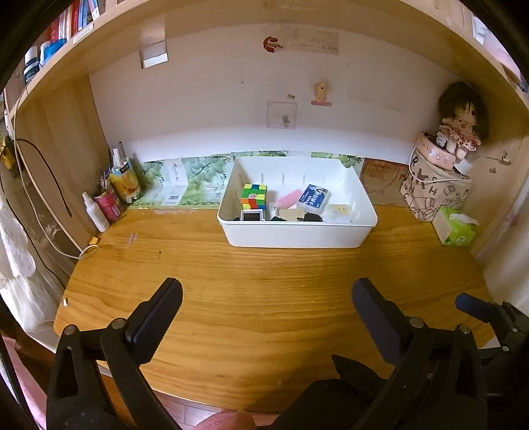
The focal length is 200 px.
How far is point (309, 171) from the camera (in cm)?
54.1
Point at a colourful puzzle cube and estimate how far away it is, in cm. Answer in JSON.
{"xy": [254, 194], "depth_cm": 46.3}
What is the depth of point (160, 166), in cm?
54.7
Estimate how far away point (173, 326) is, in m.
0.300
